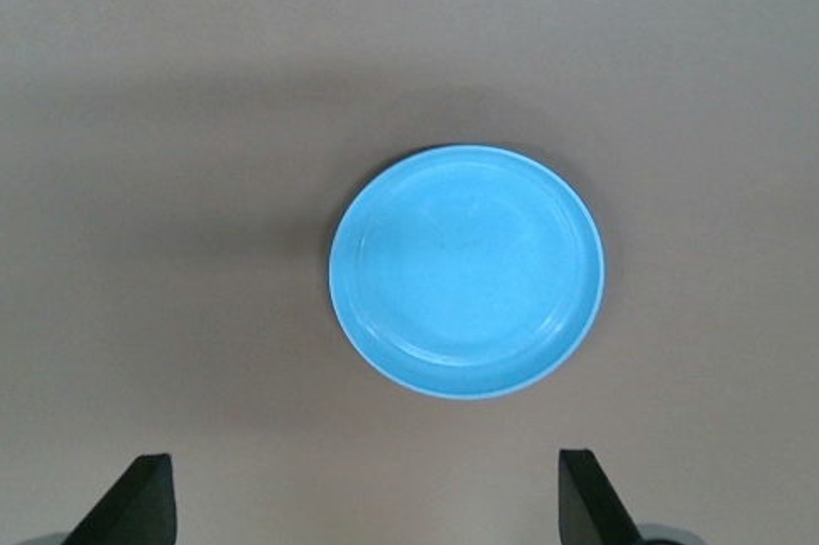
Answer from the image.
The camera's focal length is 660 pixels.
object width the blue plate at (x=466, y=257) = 0.196 meters
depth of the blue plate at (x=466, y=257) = 0.485 meters
